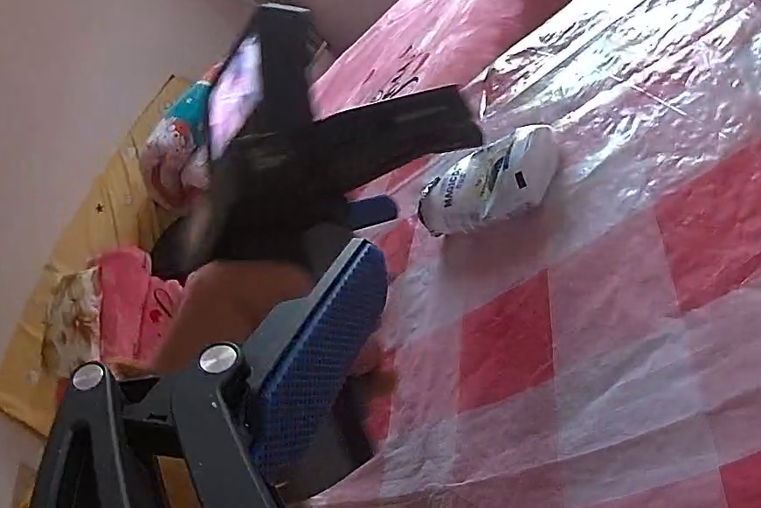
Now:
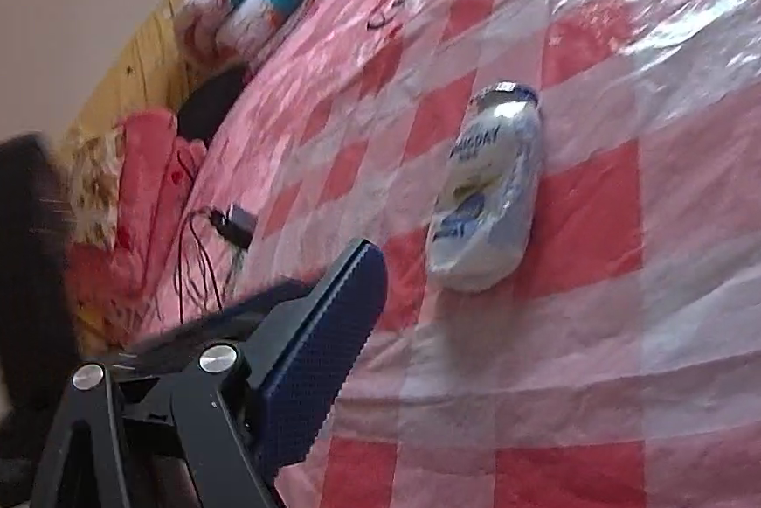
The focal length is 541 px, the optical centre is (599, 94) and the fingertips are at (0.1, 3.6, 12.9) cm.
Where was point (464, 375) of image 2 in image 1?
[427, 475]
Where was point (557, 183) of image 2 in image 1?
[487, 311]
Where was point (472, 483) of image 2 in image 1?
out of view
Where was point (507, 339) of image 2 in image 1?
[457, 443]
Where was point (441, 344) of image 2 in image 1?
[408, 452]
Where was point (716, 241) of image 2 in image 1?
[607, 351]
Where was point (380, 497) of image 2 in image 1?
out of view
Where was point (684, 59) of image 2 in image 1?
[581, 197]
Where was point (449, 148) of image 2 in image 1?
[403, 281]
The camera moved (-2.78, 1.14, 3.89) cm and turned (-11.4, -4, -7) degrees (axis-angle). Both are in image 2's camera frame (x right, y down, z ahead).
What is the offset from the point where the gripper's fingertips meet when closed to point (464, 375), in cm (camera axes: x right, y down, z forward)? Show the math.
Match in image 1: (427, 475)
Lens distortion: too large to triangulate
Depth ≈ 17.6 cm
Right of the camera ≈ -5.0 cm
Down from the camera ≈ 10.4 cm
From the fingertips = (right, down, depth) - fingertips = (-5.0, 10.4, 17.6) - (0.1, 3.6, 12.9) = (-5.1, 6.8, 4.7) cm
If I closed now, would that point be between the fingertips? no
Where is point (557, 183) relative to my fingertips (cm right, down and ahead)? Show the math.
Match in image 1: (487, 311)
Lens distortion: too large to triangulate
Depth ≈ 21.5 cm
Right of the camera = (x - centre x) * depth / focal length = (557 - 599) * 21.5 / 541 = -1.7 cm
Down from the camera = (y - centre y) * depth / focal length = (183 - 94) * 21.5 / 541 = 3.5 cm
From the fingertips = (right, down, depth) - fingertips = (-1.7, 3.5, 21.5) - (0.1, 3.6, 12.9) = (-1.8, -0.1, 8.6) cm
If I closed now, would that point be between the fingertips? no
